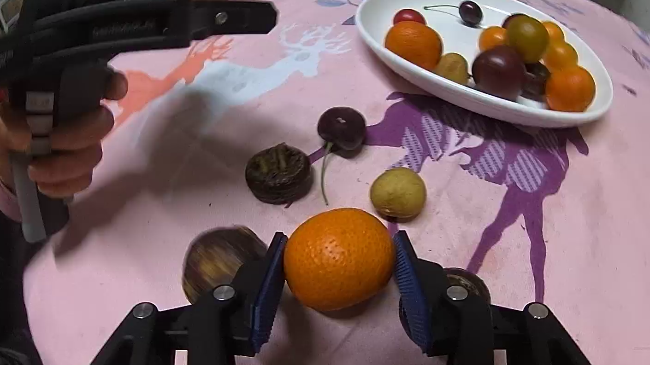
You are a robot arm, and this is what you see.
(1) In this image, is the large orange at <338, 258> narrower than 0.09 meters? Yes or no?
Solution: yes
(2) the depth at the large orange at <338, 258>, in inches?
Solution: 4 inches
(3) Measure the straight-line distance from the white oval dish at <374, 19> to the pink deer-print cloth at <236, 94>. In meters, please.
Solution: 0.15 meters
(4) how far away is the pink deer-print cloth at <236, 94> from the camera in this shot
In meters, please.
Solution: 0.23 meters
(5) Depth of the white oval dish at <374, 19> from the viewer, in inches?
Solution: 10 inches
